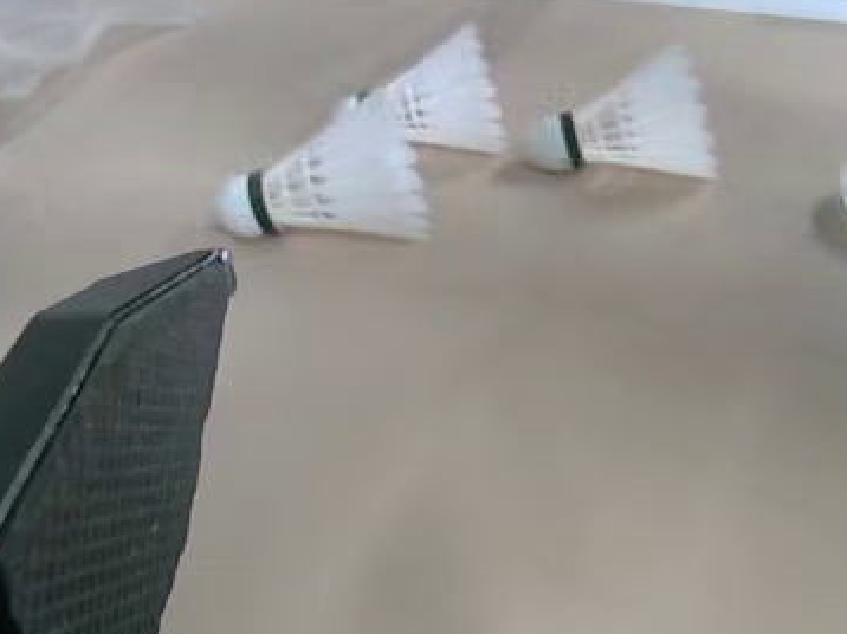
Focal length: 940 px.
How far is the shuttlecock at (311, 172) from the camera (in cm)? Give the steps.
Actual size ≈ 6.8 cm
Endpoints: (249, 172), (417, 172)
Size in pixels = 417 - 249 = 168 px
Depth = focal length × actual size / size in pixels = 940 × 6.8 / 168 = 38.0 cm
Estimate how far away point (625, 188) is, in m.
0.408
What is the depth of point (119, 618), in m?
0.070
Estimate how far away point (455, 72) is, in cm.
45.1
